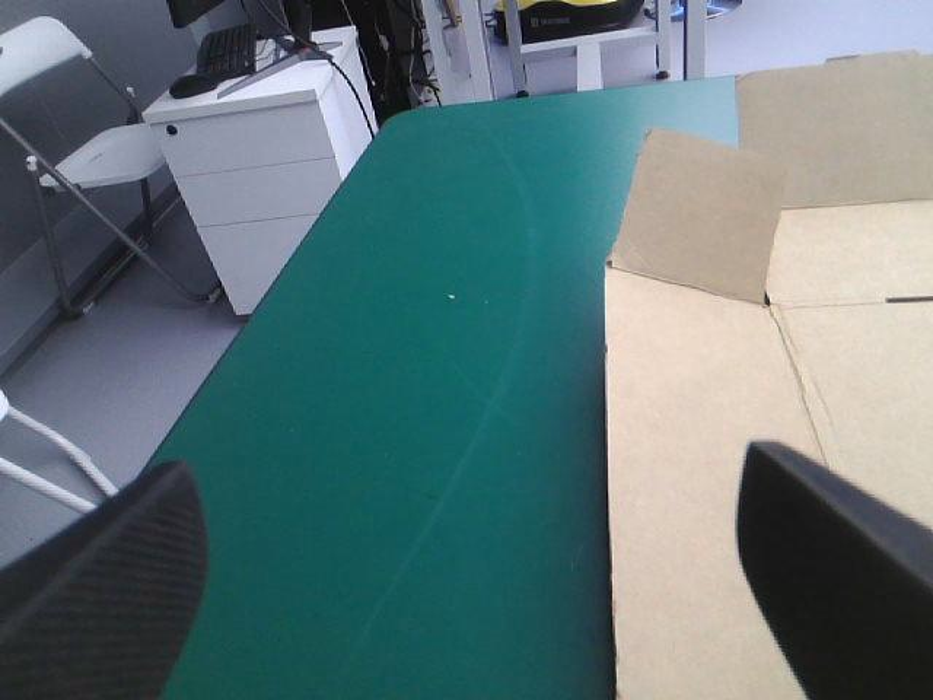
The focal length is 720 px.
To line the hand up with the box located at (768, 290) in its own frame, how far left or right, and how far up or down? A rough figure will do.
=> Shift 0.18 meters to the right and 0.07 meters down.
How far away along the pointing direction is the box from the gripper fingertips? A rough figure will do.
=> About 0.31 meters, forward only.
